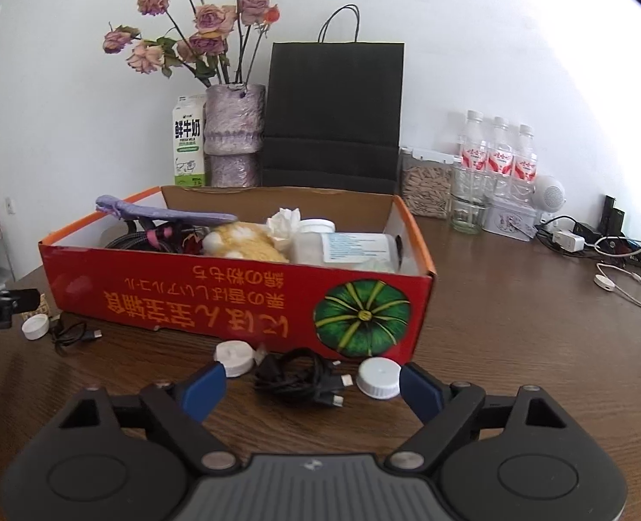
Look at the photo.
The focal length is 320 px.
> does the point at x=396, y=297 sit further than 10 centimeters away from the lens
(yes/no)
Yes.
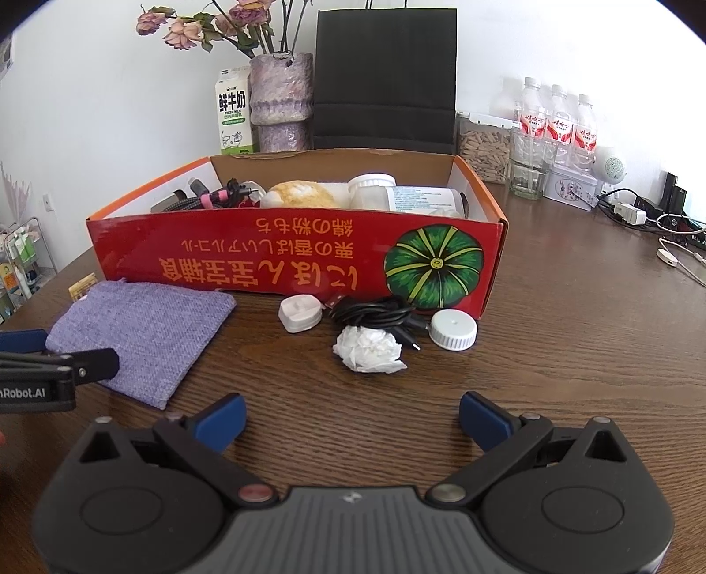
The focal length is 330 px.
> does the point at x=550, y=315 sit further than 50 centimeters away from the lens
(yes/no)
No.
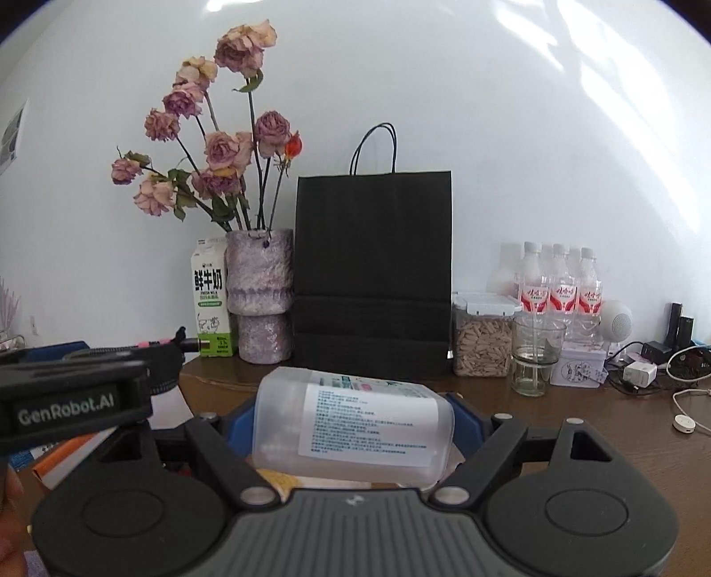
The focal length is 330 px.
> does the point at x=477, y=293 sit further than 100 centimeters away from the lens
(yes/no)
No.
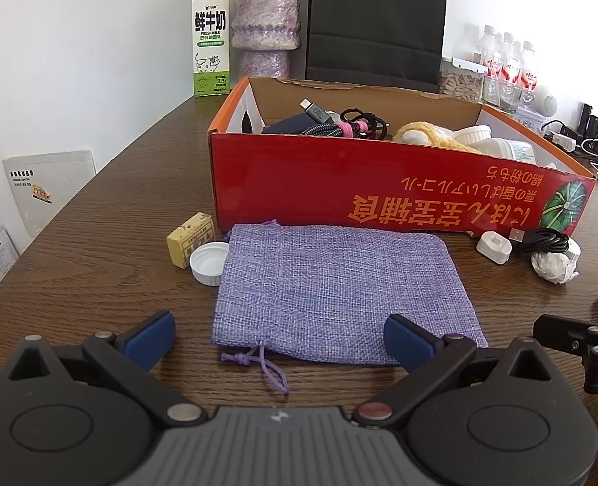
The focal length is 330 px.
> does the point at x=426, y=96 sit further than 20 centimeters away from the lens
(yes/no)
Yes.
